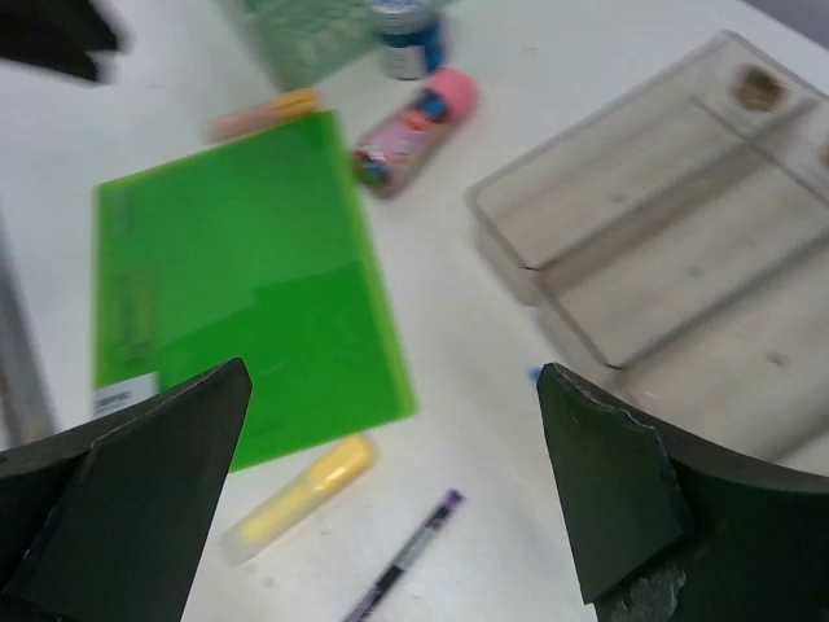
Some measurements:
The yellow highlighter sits 227mm from the gripper's fingertips.
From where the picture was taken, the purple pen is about 325mm away.
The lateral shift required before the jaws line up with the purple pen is 2mm right.
